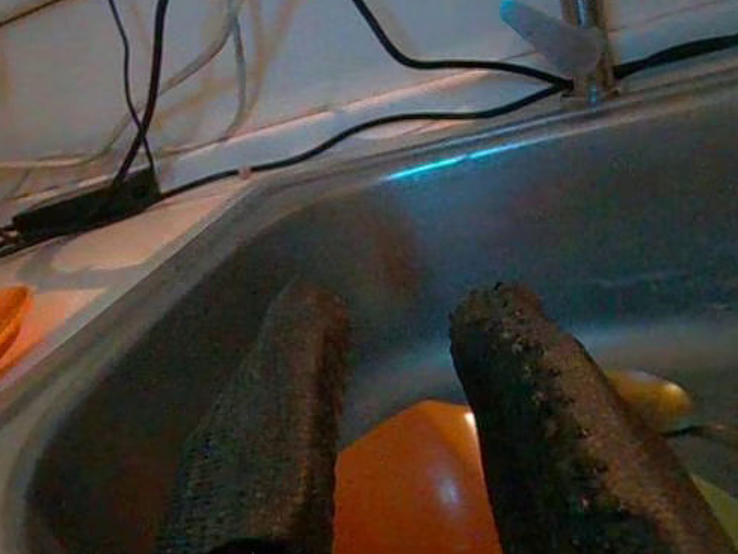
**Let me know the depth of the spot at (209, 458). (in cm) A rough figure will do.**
Roughly 6 centimetres

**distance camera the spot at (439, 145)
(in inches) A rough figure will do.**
Roughly 17 inches

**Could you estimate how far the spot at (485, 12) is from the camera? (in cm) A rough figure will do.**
Roughly 45 centimetres

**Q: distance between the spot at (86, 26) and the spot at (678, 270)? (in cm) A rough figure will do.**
Roughly 52 centimetres

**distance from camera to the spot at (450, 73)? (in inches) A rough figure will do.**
Roughly 19 inches

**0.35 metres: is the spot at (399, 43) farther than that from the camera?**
Yep

